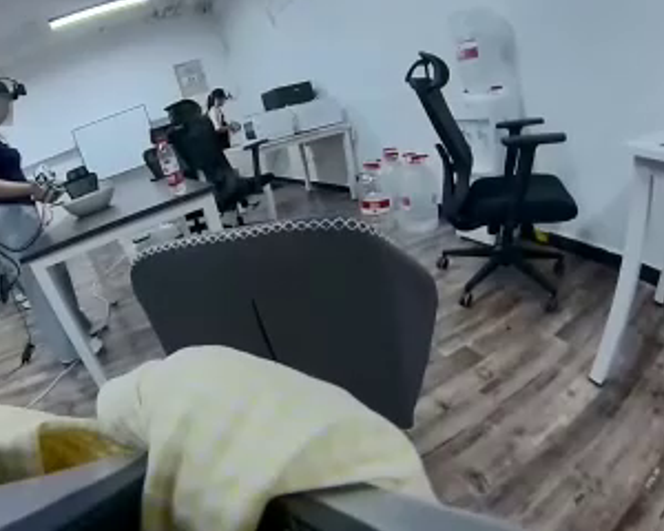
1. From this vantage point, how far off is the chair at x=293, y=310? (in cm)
37.8 cm
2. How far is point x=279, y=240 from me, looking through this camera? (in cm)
32.6 cm
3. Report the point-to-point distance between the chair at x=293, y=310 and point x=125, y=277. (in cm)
265.3 cm
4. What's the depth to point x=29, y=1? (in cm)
231.5 cm
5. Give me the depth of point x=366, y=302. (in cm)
37.3 cm
